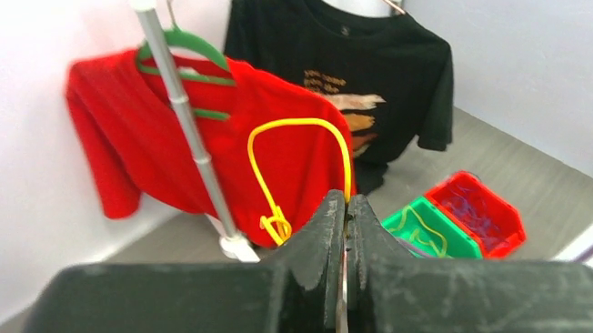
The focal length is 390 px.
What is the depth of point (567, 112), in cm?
91.8
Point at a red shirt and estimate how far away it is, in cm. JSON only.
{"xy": [123, 116], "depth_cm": 58.4}
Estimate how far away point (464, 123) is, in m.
1.058
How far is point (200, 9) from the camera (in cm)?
68.6
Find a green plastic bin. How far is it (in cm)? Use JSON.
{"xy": [441, 240], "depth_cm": 75.7}
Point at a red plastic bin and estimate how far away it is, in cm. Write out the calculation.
Position in the image: (487, 217)
Edges: (447, 179), (515, 249)
Size in pixels = √((515 − 447)² + (249 − 179)²) = 98 px
Actual size ≈ 18.3 cm
Distance = focal length × actual size / size in pixels = 390 × 18.3 / 98 = 72.8 cm
